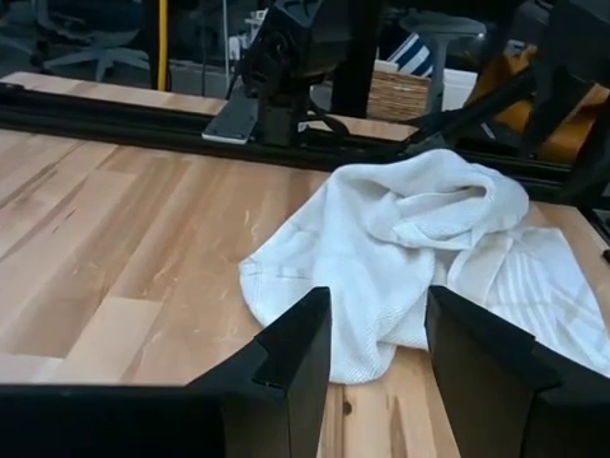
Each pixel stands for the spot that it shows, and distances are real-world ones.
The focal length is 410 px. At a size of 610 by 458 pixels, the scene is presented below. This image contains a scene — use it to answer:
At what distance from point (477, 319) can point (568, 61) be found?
22.7 cm

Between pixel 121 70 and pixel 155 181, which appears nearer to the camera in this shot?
pixel 155 181

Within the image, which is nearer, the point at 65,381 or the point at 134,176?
the point at 65,381

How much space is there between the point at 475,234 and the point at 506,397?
26.6 cm

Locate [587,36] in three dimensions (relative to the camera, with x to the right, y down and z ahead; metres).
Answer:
(0.155, -0.106, 0.215)

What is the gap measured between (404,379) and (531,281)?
0.433ft

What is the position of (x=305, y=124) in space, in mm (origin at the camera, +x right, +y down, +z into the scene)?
(2, -122, 482)

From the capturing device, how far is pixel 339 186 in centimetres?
38.5

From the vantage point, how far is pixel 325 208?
14.47 inches

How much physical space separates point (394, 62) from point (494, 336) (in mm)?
2783

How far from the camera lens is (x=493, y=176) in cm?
32.7

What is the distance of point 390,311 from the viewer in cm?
26.6

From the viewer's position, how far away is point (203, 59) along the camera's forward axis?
10.192ft

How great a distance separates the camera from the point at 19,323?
27.1 cm

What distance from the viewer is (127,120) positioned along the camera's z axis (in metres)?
0.502

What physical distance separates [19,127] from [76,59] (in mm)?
2684

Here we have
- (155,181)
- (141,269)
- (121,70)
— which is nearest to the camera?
(141,269)

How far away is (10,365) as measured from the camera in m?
0.247

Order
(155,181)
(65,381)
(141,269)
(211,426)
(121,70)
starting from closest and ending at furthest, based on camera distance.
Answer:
(211,426) < (65,381) < (141,269) < (155,181) < (121,70)

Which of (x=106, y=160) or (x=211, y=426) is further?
(x=106, y=160)

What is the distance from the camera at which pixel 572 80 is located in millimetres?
287

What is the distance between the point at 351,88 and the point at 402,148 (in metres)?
0.384

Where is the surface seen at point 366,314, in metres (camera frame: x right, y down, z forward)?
(0.040, 0.056, 0.265)
